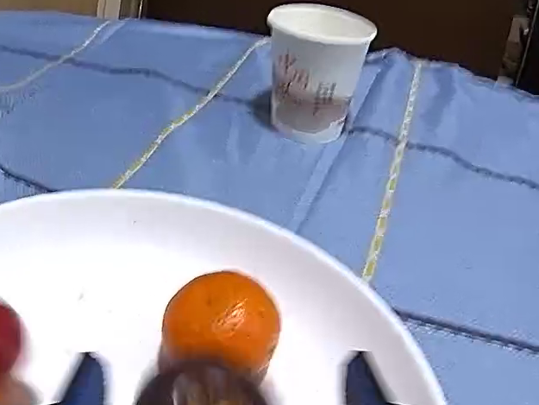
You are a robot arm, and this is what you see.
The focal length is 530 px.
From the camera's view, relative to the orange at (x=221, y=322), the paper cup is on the right.
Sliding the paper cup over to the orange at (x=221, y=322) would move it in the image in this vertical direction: down.
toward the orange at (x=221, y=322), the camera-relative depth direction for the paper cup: closer
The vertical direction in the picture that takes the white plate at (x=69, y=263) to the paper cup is up.
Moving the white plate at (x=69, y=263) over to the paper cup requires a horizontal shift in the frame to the right.
